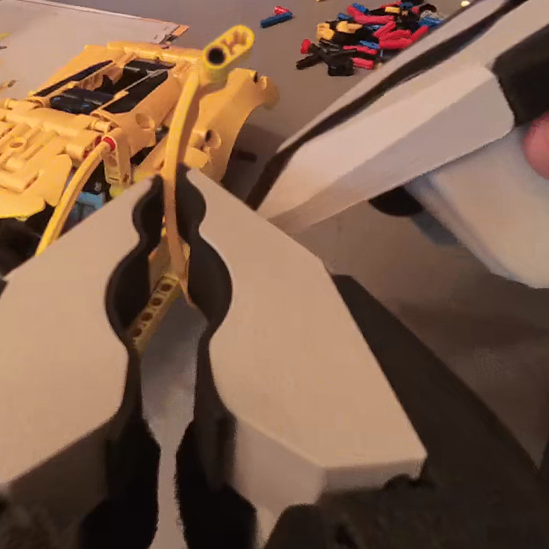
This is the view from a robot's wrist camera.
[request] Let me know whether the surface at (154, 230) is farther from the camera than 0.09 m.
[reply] Yes.
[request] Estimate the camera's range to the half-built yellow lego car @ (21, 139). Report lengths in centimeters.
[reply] Around 19.4 cm.
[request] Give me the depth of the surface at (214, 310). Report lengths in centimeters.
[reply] Estimated at 10.8 cm.
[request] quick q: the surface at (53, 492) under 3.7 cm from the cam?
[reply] No.
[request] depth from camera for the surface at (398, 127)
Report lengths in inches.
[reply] Roughly 4.9 in from the viewpoint.
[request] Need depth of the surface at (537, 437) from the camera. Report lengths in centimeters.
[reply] 19.6 cm or so.
